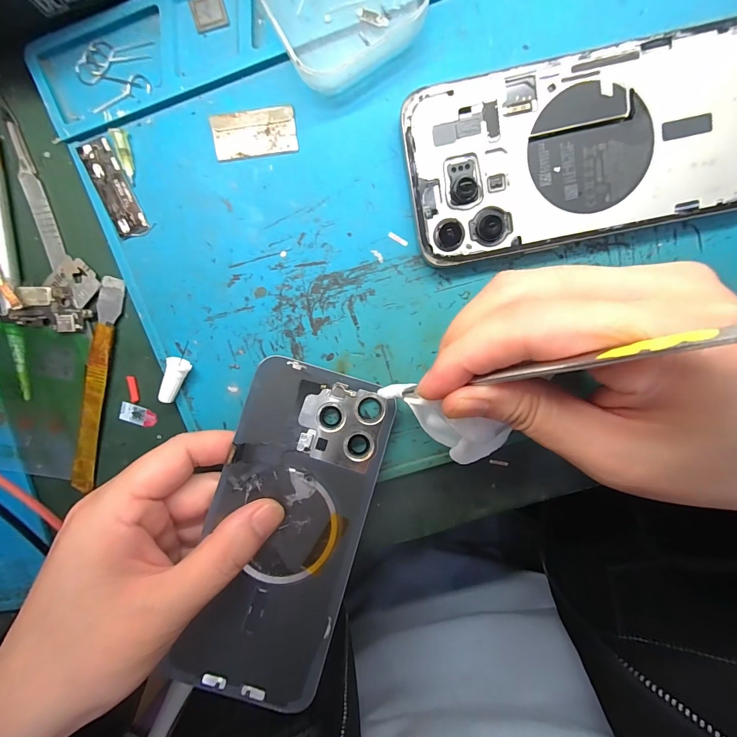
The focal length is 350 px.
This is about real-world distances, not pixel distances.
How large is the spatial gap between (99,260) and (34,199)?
3.9cm

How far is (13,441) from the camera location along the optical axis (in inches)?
7.58

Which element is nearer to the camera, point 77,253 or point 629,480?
point 629,480

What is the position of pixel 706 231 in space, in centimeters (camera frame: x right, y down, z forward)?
(16.0, -6.5, 16.4)

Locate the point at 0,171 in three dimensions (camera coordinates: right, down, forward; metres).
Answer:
(-0.176, -0.094, 0.166)

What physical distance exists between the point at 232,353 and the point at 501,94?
0.172 metres

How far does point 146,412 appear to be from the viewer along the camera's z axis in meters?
0.191

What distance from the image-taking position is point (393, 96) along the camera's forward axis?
0.522 feet

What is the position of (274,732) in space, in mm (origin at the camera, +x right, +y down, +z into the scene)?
(-60, 231, 221)

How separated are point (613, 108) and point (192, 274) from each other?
0.207 meters

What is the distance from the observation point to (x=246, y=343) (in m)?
0.181

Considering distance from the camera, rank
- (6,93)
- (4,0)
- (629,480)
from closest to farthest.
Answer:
(629,480), (4,0), (6,93)

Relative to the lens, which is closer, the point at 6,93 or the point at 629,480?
the point at 629,480

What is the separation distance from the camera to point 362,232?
0.170 meters

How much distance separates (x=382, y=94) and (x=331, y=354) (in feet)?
0.403

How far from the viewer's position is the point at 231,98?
0.161m

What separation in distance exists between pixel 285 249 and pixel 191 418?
0.103 metres

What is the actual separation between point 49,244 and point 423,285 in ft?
0.616

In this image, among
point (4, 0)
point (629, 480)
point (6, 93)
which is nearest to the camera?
point (629, 480)

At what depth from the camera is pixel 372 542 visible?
0.196 m

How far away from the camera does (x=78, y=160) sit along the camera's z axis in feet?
0.540

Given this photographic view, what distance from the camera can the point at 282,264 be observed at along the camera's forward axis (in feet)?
0.570

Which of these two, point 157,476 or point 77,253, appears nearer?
point 157,476
